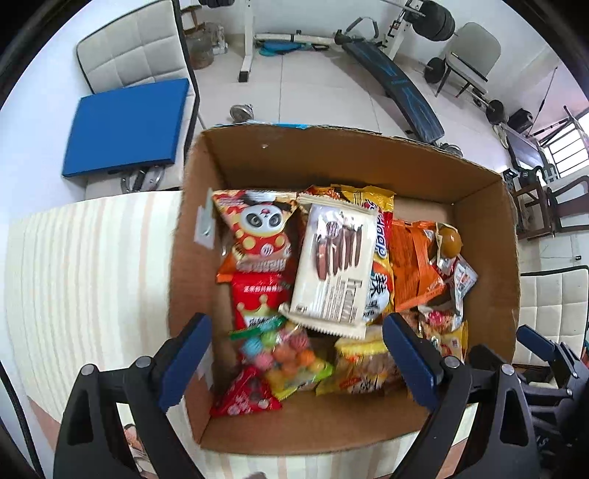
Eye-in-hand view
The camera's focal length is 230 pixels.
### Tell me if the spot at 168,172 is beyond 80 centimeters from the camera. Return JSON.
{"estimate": false}

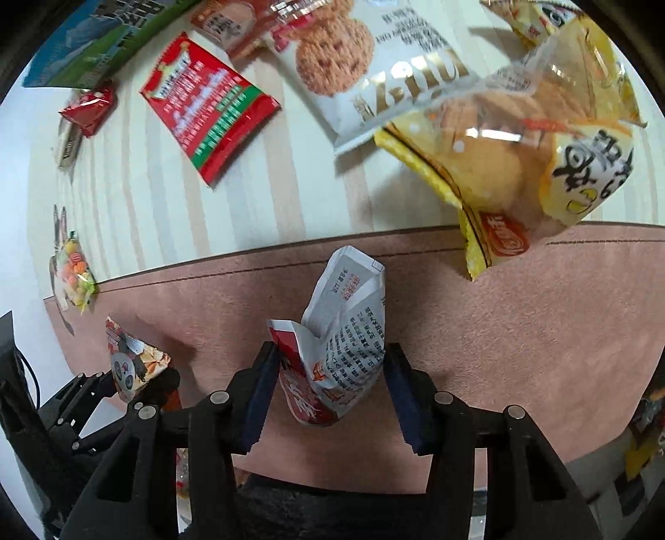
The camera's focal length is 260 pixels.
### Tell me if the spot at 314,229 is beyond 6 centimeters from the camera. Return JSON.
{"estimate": true}

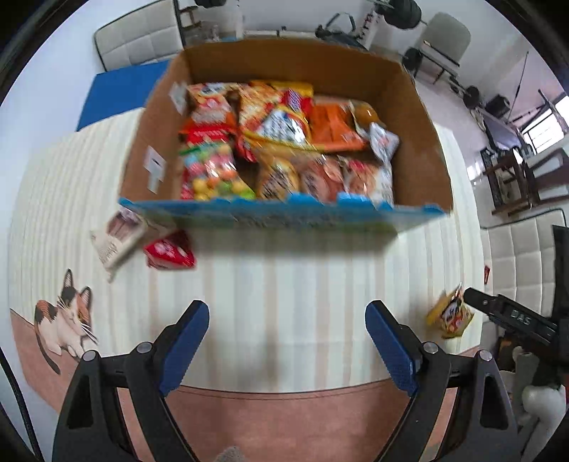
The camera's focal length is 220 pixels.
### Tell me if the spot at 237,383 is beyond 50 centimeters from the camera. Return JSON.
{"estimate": false}

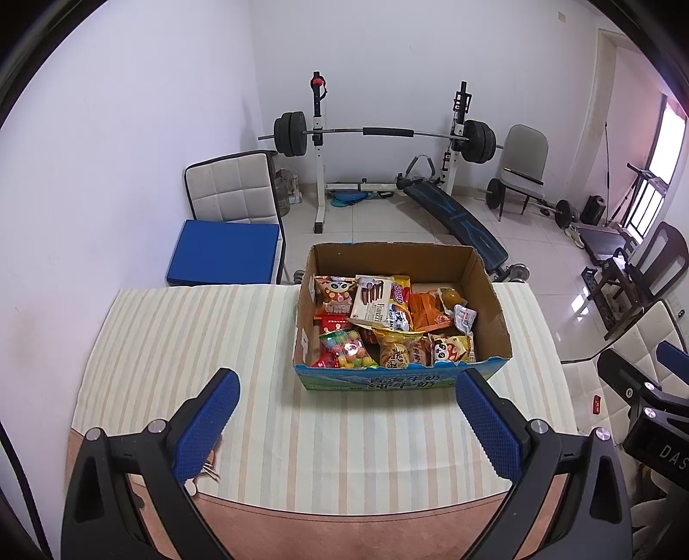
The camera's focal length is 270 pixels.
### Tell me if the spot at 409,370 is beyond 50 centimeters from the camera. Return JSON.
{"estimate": false}

